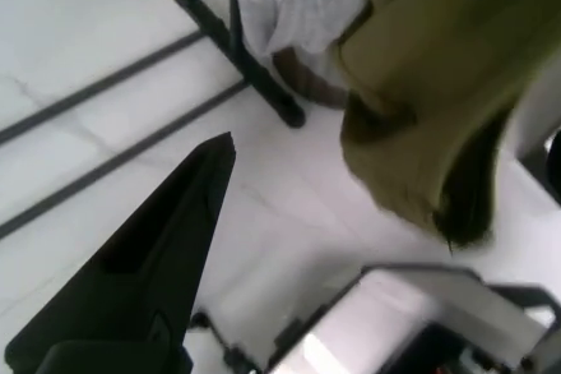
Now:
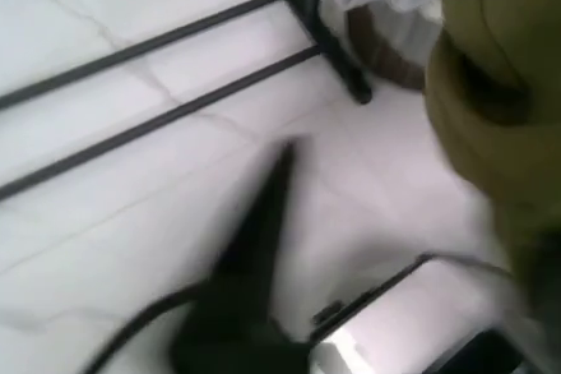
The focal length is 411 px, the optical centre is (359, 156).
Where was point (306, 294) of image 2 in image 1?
[268, 315]
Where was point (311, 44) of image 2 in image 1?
[241, 77]
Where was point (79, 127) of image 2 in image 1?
[12, 190]
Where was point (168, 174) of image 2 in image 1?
[114, 224]
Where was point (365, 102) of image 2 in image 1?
[299, 126]
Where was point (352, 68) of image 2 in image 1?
[283, 96]
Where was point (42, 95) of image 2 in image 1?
out of view
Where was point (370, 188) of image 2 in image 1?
[314, 207]
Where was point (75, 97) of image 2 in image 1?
[4, 161]
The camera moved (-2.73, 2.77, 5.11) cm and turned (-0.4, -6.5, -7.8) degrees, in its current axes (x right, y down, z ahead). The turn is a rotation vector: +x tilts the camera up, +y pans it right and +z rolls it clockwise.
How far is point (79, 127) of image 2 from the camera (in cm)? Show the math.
Match in image 1: (12, 190)
Lens distortion: too large to triangulate
Depth by eye ≈ 68.0 cm
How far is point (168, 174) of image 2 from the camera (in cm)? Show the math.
Match in image 1: (114, 224)
Lens distortion: small
Corrected for the turn = (114, 224) rotated by (0.4, 6.5, 7.8) degrees = (167, 188)
Parallax in y = 188 - 174 = 14 px
Pixels from centre = 188 - 156 = 32 px
Depth = (focal length * move down - pixels from centre * move ahead) / parallax = (411 * 2.77 - 32 * 5.11) / 14 = (1138.47 - 163.52) / 14 = 974.95 / 14 = 69.6 cm
